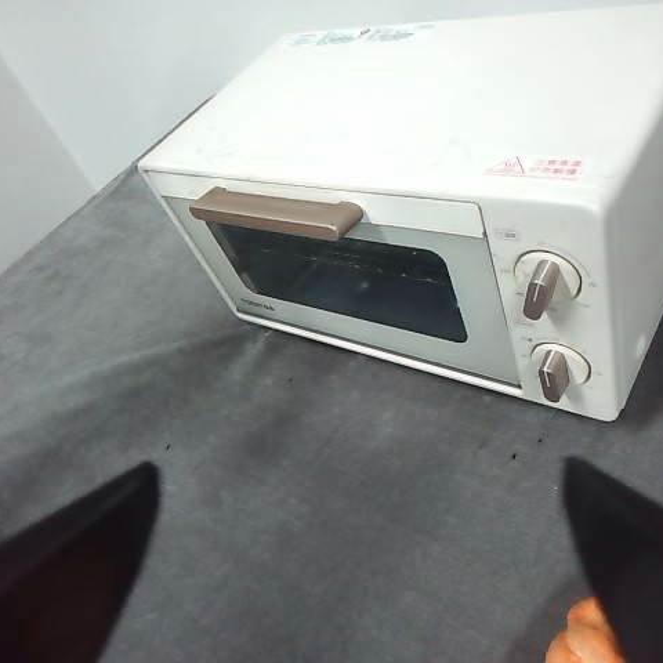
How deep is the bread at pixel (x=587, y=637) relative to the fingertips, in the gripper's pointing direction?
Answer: Around 5.1 inches forward.
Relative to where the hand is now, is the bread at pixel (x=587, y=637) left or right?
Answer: Going by the photo, right.
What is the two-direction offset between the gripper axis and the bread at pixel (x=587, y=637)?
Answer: It's 4.4 inches right and 7.1 inches down.
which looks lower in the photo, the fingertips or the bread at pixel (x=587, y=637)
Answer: The bread at pixel (x=587, y=637) is lower in the photo.
